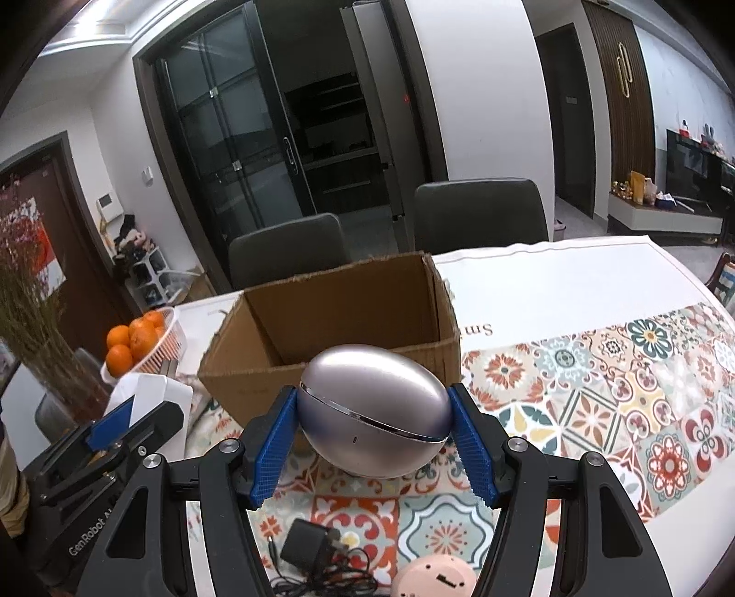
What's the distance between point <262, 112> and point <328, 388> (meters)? 1.597 m
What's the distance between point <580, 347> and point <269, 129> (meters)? 1.578 m
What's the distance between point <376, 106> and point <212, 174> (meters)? 1.020 m
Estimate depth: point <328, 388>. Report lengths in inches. 4.0 in
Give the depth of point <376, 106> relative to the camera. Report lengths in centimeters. 120.1 cm
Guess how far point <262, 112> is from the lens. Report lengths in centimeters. 111.8 cm
